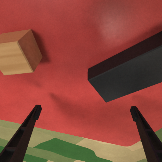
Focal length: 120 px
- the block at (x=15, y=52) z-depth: 8.6 cm
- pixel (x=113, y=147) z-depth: 25.1 cm
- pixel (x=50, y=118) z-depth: 18.8 cm
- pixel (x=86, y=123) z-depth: 19.3 cm
